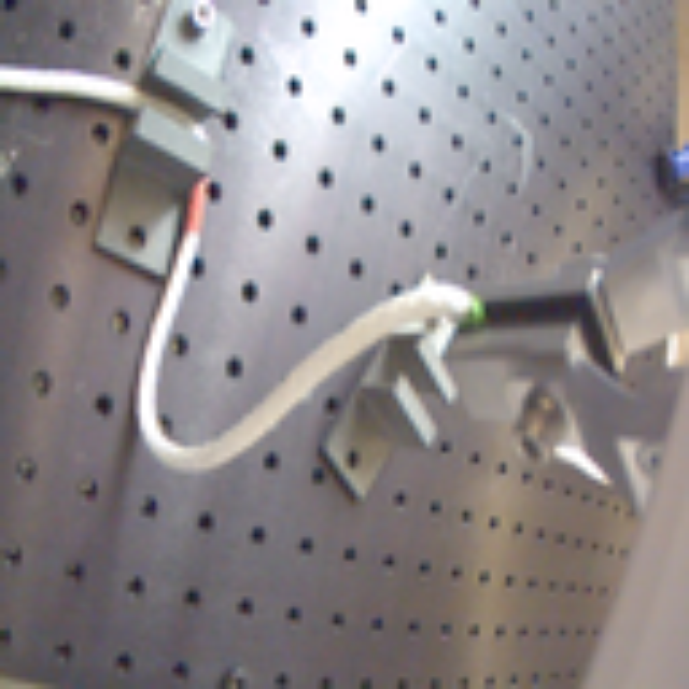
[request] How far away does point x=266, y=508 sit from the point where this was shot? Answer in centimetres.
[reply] 23.7 centimetres
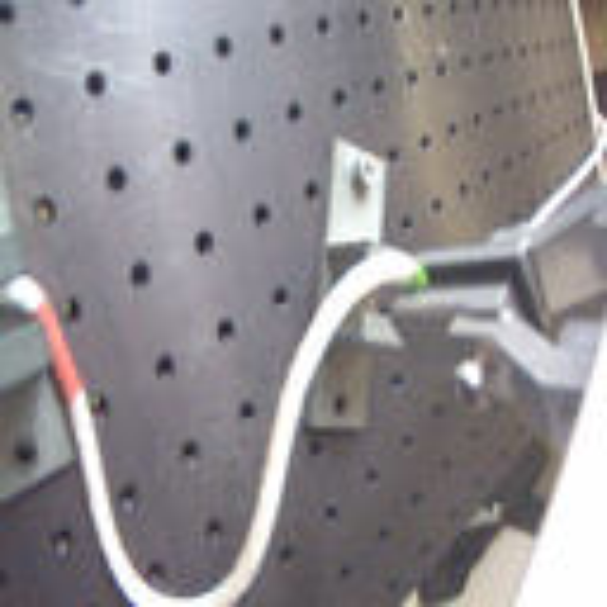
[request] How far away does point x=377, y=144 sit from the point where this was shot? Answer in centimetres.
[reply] 21.7 centimetres
